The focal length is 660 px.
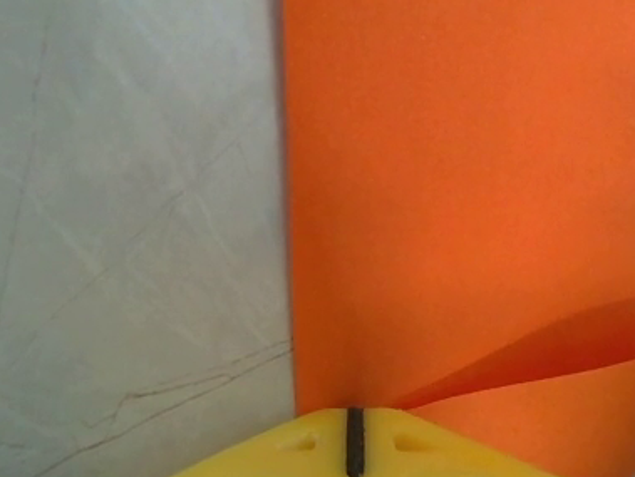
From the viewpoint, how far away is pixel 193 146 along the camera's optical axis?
0.239ft

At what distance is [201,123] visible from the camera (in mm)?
73

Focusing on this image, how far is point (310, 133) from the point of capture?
7.8 cm

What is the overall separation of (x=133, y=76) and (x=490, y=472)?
5.6 cm

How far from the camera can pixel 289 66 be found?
0.244 feet

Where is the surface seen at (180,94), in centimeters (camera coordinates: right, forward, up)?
(-1.5, 7.0, 1.6)

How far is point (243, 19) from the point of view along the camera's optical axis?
2.80 inches

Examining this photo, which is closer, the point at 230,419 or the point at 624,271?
the point at 230,419

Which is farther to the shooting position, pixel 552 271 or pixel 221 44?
pixel 552 271

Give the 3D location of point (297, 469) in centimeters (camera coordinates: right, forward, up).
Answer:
(-0.2, 7.4, -2.5)

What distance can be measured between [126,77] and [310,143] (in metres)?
0.022

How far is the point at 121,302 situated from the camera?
0.244 feet

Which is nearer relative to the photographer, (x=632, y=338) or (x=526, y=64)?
(x=526, y=64)

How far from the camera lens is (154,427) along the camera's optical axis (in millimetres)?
81

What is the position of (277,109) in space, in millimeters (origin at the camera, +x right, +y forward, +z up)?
(-5, 76, 15)

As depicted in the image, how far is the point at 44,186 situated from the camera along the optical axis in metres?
0.067

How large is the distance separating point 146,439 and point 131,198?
0.098ft

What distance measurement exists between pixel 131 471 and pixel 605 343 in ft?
0.265

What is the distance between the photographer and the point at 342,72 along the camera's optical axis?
0.077 metres

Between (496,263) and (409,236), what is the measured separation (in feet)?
0.056
